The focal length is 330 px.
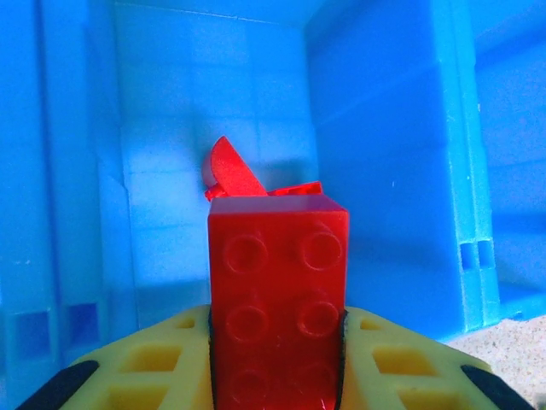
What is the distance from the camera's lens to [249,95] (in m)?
0.22

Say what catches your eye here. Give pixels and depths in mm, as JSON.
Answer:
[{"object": "red lego", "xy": [277, 299], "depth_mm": 74}]

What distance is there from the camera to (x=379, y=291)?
18.5cm

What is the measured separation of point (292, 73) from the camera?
23.4 cm

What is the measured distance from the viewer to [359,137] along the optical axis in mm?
192

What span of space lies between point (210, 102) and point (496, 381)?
199 mm

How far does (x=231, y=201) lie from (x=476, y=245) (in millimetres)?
114

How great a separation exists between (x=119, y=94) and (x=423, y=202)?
17.6cm

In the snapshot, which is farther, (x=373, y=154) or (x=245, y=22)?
(x=245, y=22)

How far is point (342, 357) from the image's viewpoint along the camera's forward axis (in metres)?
0.07

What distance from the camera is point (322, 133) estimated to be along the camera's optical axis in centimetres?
22.9

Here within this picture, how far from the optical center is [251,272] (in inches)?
2.82

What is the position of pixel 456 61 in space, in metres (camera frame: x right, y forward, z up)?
(0.080, 0.142, 0.062)

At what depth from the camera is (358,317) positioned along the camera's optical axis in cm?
8.3

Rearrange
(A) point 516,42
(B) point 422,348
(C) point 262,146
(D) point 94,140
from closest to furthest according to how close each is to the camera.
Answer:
(B) point 422,348
(D) point 94,140
(C) point 262,146
(A) point 516,42

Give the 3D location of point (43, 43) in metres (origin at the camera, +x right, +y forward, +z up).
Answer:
(-0.062, 0.089, 0.043)

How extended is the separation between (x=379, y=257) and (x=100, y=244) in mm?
142

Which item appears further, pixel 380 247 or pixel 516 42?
pixel 516 42
